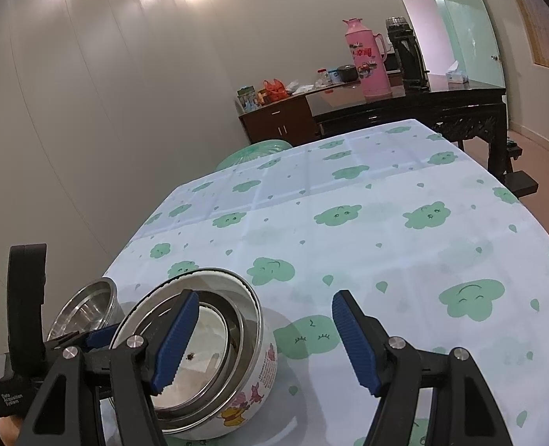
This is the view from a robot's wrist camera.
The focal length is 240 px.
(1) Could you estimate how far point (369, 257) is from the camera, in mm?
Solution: 245 mm.
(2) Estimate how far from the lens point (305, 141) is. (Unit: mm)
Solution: 2662 mm.
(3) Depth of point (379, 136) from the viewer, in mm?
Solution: 513 mm.
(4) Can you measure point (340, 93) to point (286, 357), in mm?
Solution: 1289 mm.
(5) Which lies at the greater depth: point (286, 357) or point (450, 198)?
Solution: Point (450, 198).
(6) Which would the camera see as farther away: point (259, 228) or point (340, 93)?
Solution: Point (340, 93).
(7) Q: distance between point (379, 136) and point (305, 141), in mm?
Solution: 2272 mm.
